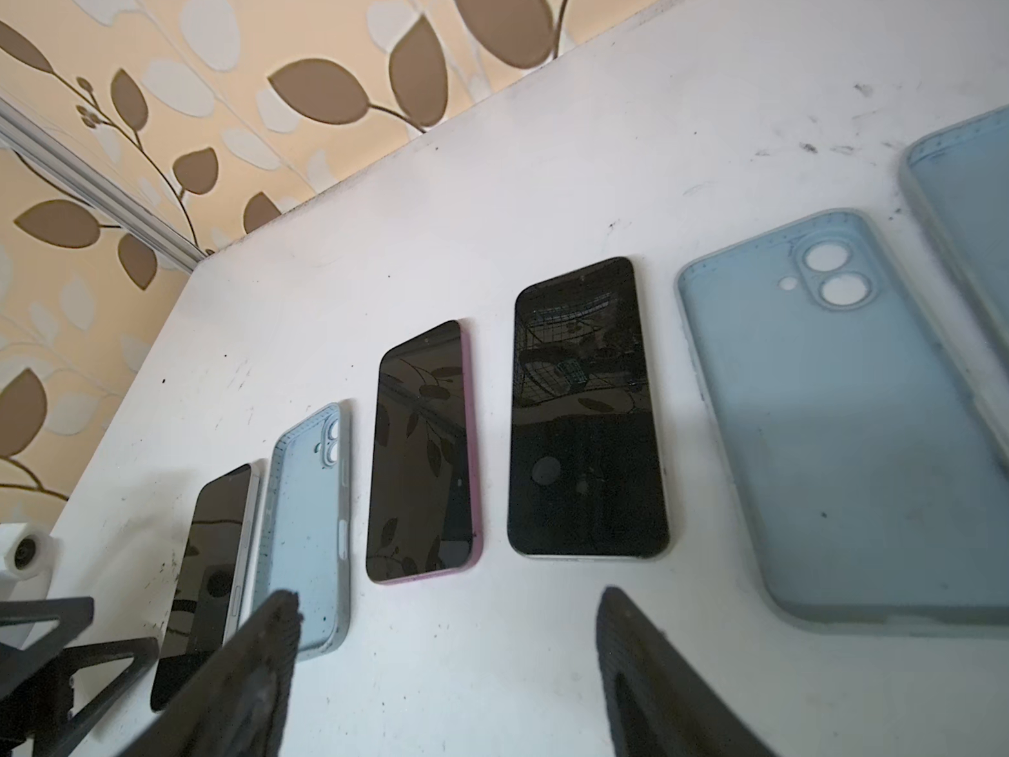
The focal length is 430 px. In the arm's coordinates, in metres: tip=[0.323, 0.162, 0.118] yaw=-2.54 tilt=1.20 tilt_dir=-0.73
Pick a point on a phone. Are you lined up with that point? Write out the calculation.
Phone: at (586, 505)
Where the gripper would land if lowered straight down: (589, 665)
Error right in the picture ≈ 0.013 m
Error up in the picture ≈ 0.054 m
Picture right, in the arm's axes = (cos(yaw), sin(yaw)) = (cos(-2.54), sin(-2.54)) = (-0.824, -0.566)
Picture up, in the arm's axes = (-sin(yaw), cos(yaw)) = (0.566, -0.824)
Move = error right × picture right + error up × picture up = 0.013 × (-0.824, -0.566) + 0.054 × (0.566, -0.824) = (0.020, -0.052) m
Target = tip + move = (0.323, 0.162) + (0.020, -0.052) = (0.343, 0.110) m
Distance to move = √(0.020² + (-0.052)²) = 0.056 m
Lined up (within 0.02 m)? 0.056 ≥ 0.02, so no
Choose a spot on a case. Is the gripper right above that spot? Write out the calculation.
Case: at (887, 502)
Where the gripper would land if lowered straight down: (589, 665)
Error right in the picture ≈ 0.108 m
Error up in the picture ≈ 0.036 m
Picture right, in the arm's axes = (cos(yaw), sin(yaw)) = (cos(-2.54), sin(-2.54)) = (-0.824, -0.566)
Picture up, in the arm's axes = (-sin(yaw), cos(yaw)) = (0.566, -0.824)
Move = error right × picture right + error up × picture up = 0.108 × (-0.824, -0.566) + 0.036 × (0.566, -0.824) = (-0.069, -0.091) m
Target = tip + move = (0.323, 0.162) + (-0.069, -0.091) = (0.254, 0.071) m
Distance to move = √((-0.069)² + (-0.091)²) = 0.114 m
Lined up (within 0.02 m)? 0.114 ≥ 0.02, so no
